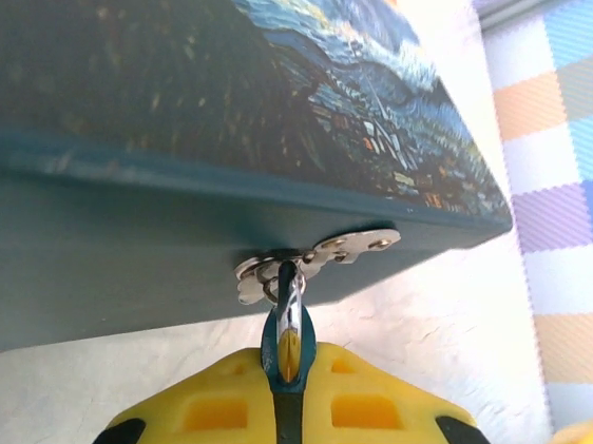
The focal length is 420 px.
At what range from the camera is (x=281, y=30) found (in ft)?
0.267

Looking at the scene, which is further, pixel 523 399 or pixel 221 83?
pixel 523 399

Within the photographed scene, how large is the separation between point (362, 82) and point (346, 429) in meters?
0.076

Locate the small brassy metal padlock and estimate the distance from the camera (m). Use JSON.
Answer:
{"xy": [289, 347], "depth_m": 0.076}

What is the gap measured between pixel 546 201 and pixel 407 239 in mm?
602

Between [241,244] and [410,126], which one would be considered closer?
[241,244]

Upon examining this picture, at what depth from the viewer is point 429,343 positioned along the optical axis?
0.305 meters

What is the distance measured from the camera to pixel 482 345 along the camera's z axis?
38.1 centimetres

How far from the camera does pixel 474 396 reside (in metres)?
0.345

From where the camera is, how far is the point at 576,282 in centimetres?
56.4

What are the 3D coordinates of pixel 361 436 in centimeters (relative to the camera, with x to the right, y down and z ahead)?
(0.9, 3.1, 6.0)

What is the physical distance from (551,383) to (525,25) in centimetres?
53.3

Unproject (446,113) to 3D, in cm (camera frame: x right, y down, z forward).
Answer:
(5.1, -3.7, 14.0)

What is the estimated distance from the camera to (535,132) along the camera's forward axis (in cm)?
62.5

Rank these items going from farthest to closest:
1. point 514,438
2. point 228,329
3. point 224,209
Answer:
point 514,438
point 228,329
point 224,209

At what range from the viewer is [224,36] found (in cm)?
6.6

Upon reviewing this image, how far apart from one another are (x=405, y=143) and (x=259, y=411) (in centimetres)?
6.9

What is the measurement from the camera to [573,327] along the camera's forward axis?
559 millimetres
